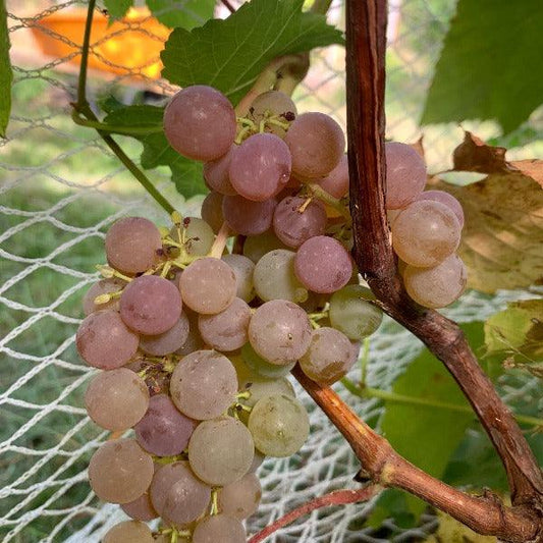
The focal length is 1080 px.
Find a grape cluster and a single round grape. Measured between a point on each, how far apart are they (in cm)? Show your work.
Grape cluster: pixel (232, 315), depth ≈ 27.4 cm
Single round grape: pixel (200, 122), depth ≈ 26.4 cm
Offset across the image ≈ 4.8 cm
Depth offset = 27.4 − 26.4 = 1.0 cm
Distance = √(offset across the image² + depth offset²) = √(4.8² + 1.0²) = 4.9 cm
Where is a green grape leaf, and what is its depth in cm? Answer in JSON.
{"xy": [158, 147], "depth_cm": 35.1}
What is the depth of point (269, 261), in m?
0.279
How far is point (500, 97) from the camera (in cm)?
42.4
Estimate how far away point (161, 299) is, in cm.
26.5
